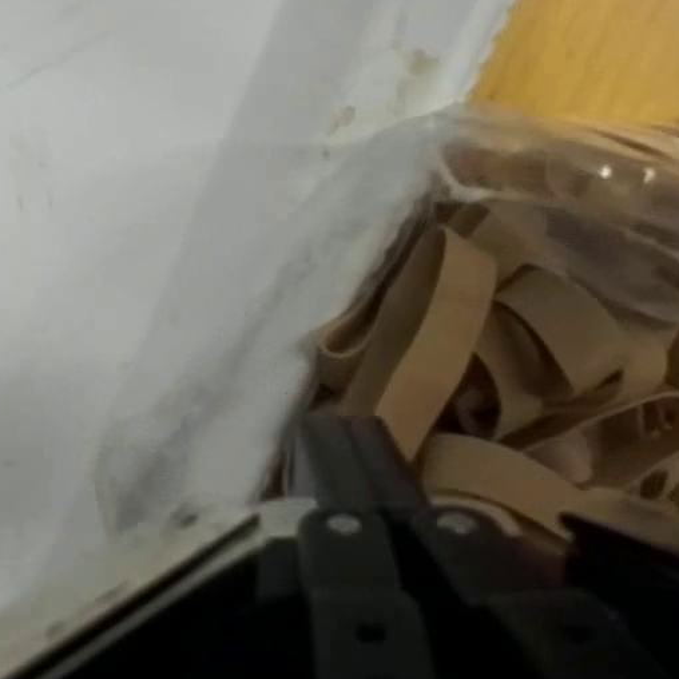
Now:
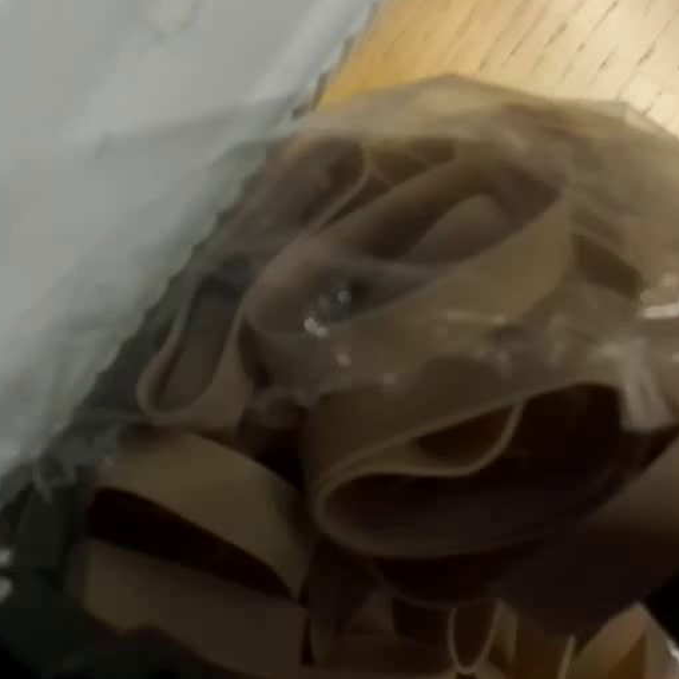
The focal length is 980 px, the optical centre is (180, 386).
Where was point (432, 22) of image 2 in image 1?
[548, 11]
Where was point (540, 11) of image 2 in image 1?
out of view
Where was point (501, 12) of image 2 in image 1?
out of view
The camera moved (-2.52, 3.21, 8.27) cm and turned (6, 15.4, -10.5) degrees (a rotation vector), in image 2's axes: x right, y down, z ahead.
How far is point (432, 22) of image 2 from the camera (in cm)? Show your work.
Match in image 1: (548, 11)
Lens distortion: small
Without the rotation = (548, 11) rotated by (-6, -15.4, 10.5) degrees = (310, 188)
Disparity in y = 188 − 22 = 166 px
Pixels from centre = 188 − 386 = -198 px
Depth = (focal length × move down − pixels from centre × move ahead) / disparity = (980 × 3.21 − (-198) × 8.27) / 166 = (3145.8 − (-1637.46)) / 166 = 4783.26 / 166 = 28.8 cm
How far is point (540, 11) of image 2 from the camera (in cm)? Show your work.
Match in image 1: out of view, so can't triangulate
Depth ≈ 28.8 cm
